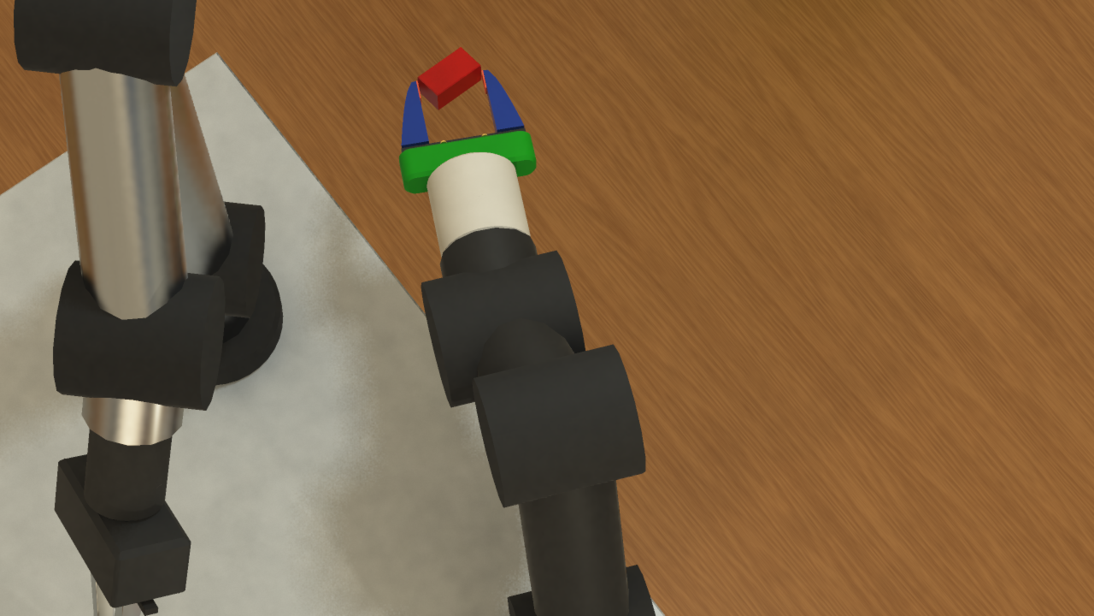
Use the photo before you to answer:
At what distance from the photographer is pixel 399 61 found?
11.470 feet

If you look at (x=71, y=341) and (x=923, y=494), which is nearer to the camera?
(x=71, y=341)

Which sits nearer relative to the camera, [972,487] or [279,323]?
[279,323]

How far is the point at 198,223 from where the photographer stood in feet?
7.12

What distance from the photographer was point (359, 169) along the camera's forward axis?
3.44 metres

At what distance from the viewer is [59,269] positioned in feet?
8.18

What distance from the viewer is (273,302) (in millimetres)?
2448

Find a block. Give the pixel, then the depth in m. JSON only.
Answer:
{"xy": [449, 78], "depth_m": 2.295}

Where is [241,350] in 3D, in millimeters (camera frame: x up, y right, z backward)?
(-37, -268, -2431)

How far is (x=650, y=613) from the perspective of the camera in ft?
7.36

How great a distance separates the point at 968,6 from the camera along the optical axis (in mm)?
3534

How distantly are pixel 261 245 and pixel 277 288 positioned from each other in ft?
0.36

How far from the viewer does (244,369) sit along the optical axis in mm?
2438

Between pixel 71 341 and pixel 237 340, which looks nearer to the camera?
pixel 71 341

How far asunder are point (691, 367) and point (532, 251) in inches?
46.43

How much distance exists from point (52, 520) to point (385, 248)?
105.3 cm

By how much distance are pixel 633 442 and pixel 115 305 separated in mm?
406

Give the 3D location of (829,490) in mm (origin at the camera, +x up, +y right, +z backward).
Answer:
(-217, 336, -3301)
